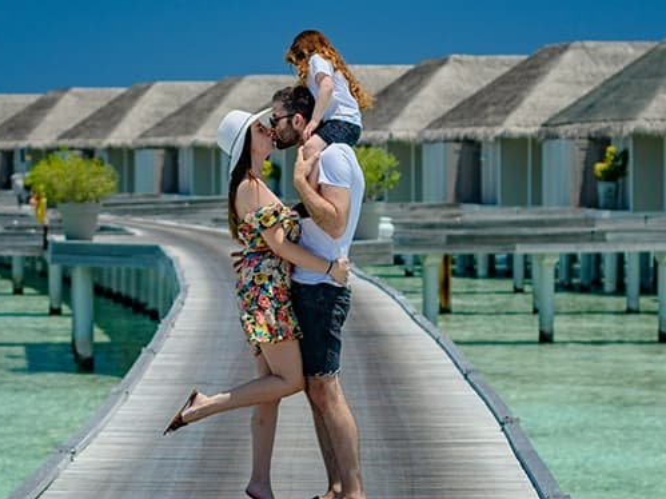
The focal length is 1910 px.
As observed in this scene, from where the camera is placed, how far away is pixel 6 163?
71.2 meters

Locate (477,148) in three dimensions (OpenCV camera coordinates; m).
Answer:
(3.43, -2.40, 45.77)

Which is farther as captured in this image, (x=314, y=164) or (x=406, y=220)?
(x=406, y=220)

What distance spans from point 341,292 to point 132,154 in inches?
2202

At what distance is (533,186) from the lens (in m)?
43.8

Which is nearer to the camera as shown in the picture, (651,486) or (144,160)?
(651,486)

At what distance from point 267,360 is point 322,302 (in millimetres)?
359

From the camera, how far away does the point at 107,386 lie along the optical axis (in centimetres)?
2361

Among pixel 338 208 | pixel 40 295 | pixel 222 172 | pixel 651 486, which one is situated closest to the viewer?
pixel 338 208

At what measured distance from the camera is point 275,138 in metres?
8.17

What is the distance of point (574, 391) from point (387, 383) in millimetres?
10301

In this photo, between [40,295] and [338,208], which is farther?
[40,295]

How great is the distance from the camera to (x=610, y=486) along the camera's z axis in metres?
16.3

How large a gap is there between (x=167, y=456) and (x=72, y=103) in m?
61.5

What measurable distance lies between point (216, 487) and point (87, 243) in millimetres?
16112

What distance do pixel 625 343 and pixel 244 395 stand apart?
20307 mm

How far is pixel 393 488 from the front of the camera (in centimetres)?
914

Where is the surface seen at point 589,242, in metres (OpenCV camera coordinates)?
(3.58, -0.10, 26.93)

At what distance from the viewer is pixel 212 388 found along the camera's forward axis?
42.3 feet

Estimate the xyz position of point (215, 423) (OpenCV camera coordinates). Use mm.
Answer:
(-693, 1028, 11260)

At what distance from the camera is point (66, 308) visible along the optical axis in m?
36.2

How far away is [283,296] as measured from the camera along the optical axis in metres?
8.18

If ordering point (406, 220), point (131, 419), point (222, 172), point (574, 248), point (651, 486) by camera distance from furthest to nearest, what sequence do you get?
1. point (222, 172)
2. point (406, 220)
3. point (574, 248)
4. point (651, 486)
5. point (131, 419)
